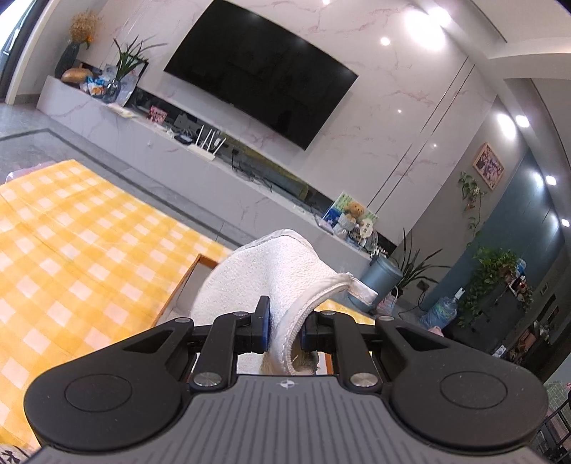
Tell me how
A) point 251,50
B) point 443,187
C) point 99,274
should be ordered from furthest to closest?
point 443,187 → point 251,50 → point 99,274

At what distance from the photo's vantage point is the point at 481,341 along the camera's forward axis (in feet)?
8.18

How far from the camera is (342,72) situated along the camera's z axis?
154.8cm

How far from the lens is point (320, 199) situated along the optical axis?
202.9 cm

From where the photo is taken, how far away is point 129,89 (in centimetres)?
153.8

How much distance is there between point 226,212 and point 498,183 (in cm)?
260.6

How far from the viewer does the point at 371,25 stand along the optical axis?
4.811 ft

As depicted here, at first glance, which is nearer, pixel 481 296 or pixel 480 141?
pixel 480 141

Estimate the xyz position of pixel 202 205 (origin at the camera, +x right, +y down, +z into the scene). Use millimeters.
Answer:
(-566, -224, 1726)

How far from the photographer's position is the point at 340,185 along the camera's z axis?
1.99 meters

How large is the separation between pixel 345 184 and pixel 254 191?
72.1cm

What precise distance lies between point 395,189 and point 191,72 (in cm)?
178.6

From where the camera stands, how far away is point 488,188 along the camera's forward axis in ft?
6.74

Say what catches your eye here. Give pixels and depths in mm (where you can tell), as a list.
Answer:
- long low cabinet (200, 160): 1614 mm
- white terry-cloth slipper (274, 271)
- yellow checked tablecloth (71, 250): 322 mm

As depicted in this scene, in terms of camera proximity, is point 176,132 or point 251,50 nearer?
point 251,50

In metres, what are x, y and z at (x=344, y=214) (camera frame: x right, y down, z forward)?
(0.433, -0.184, 1.973)

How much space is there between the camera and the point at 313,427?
0.157 ft

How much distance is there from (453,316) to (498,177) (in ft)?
4.98
